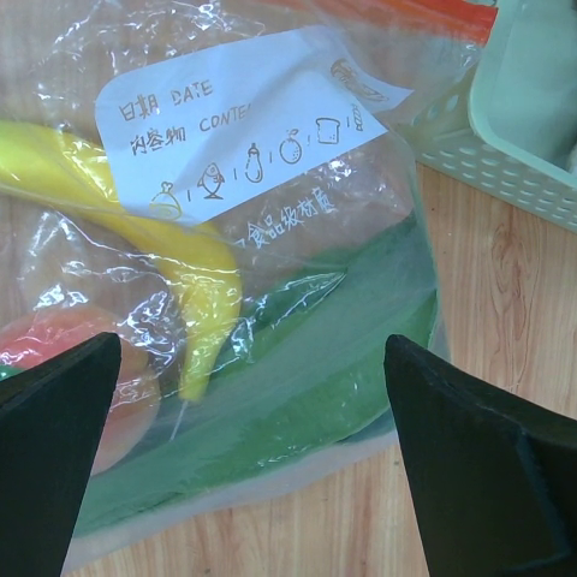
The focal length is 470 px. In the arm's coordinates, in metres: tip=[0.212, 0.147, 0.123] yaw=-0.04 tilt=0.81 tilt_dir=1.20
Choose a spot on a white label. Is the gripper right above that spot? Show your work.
White label: at (206, 129)
Spot straight below the gripper: (208, 312)
Gap right in the picture ≈ -0.011 m
Gap up in the picture ≈ 0.069 m
Picture right, in the arm's axes = (cos(yaw), sin(yaw)) = (cos(-0.04), sin(-0.04)) = (0.999, -0.040)
Picture up, in the arm's axes = (-sin(yaw), cos(yaw)) = (0.040, 0.999)
Move = gap right · picture right + gap up · picture up = -0.011 · (0.999, -0.040) + 0.069 · (0.040, 0.999) = (-0.008, 0.069) m
Target = tip + move = (0.212, 0.147) + (-0.008, 0.069) = (0.204, 0.216) m
Distance to move = √((-0.008)² + 0.069²) = 0.069 m
Lined up (within 0.02 m)? 0.069 ≥ 0.02, so no
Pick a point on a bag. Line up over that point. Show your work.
Bag: at (179, 177)
Spot straight below the gripper: (208, 312)
Gap right in the picture ≈ -0.019 m
Gap up in the picture ≈ 0.053 m
Picture right, in the arm's axes = (cos(yaw), sin(yaw)) = (cos(-0.04), sin(-0.04)) = (0.999, -0.040)
Picture up, in the arm's axes = (-sin(yaw), cos(yaw)) = (0.040, 0.999)
Move = gap right · picture right + gap up · picture up = -0.019 · (0.999, -0.040) + 0.053 · (0.040, 0.999) = (-0.017, 0.054) m
Target = tip + move = (0.212, 0.147) + (-0.017, 0.054) = (0.195, 0.201) m
Distance to move = √((-0.017)² + 0.054²) = 0.057 m
Lined up before the move (within 0.02 m)? 0.057 ≥ 0.02, so no
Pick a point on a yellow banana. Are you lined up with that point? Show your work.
Yellow banana: at (37, 162)
Spot straight below the gripper: (208, 312)
Gap right in the picture ≈ -0.068 m
Gap up in the picture ≈ 0.063 m
Picture right, in the arm's axes = (cos(yaw), sin(yaw)) = (cos(-0.04), sin(-0.04)) = (0.999, -0.040)
Picture up, in the arm's axes = (-sin(yaw), cos(yaw)) = (0.040, 0.999)
Move = gap right · picture right + gap up · picture up = -0.068 · (0.999, -0.040) + 0.063 · (0.040, 0.999) = (-0.065, 0.066) m
Target = tip + move = (0.212, 0.147) + (-0.065, 0.066) = (0.147, 0.213) m
Distance to move = √((-0.065)² + 0.066²) = 0.093 m
Lined up (within 0.02 m)? 0.093 ≥ 0.02, so no
